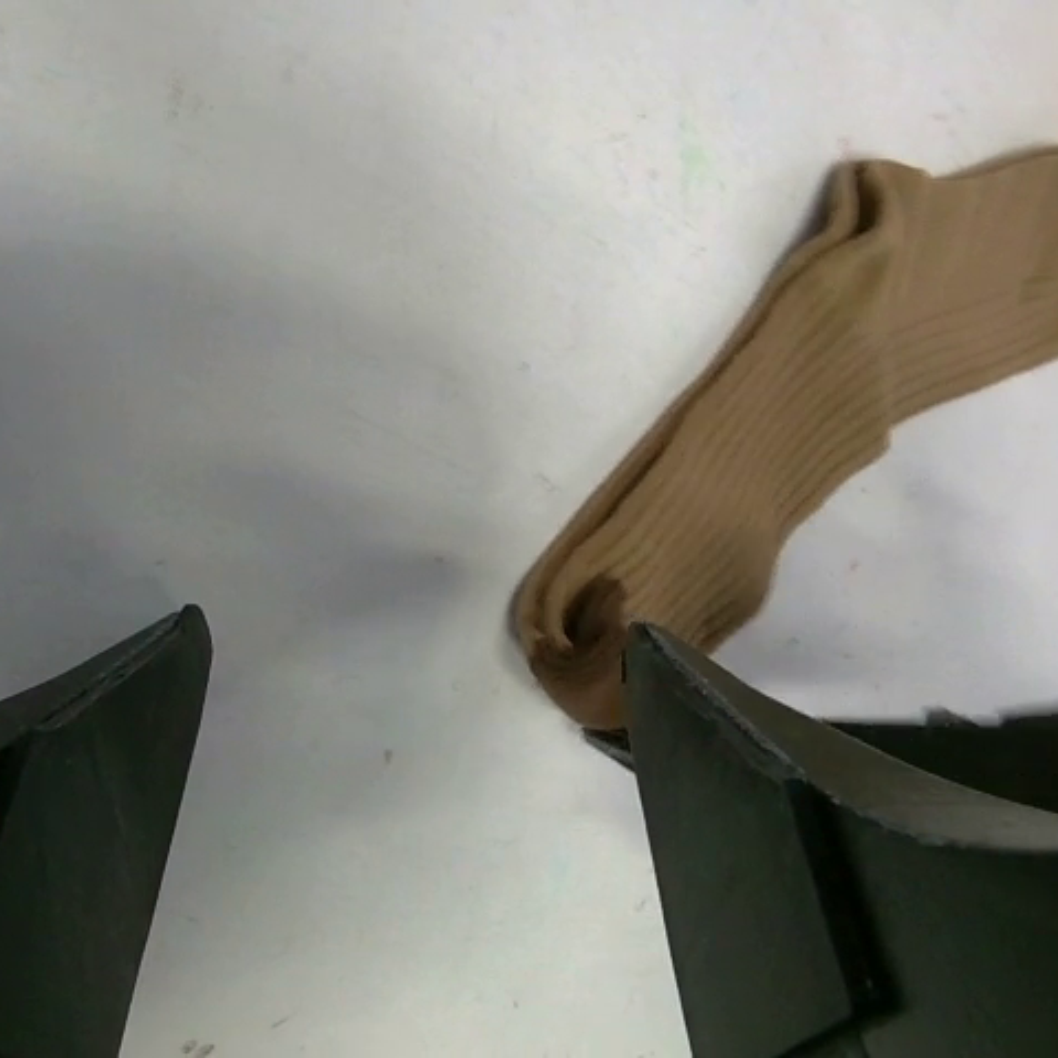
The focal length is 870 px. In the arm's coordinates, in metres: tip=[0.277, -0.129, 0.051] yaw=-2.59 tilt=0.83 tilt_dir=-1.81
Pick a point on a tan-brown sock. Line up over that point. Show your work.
Tan-brown sock: at (940, 285)
Where the gripper would land: (298, 565)
Offset right in the picture ≈ 0.230 m
Offset up in the picture ≈ 0.052 m
Picture right, in the arm's axes = (cos(yaw), sin(yaw)) = (cos(-2.59), sin(-2.59)) = (-0.852, -0.524)
Picture up, in the arm's axes = (-sin(yaw), cos(yaw)) = (0.524, -0.852)
Move = offset right · picture right + offset up · picture up = 0.230 · (-0.852, -0.524) + 0.052 · (0.524, -0.852) = (-0.169, -0.165) m
Target = tip + move = (0.277, -0.129) + (-0.169, -0.165) = (0.108, -0.294) m
Length of the move = √((-0.169)² + (-0.165)²) = 0.236 m
Already lined up (within 0.02 m)? 0.236 ≥ 0.02, so no
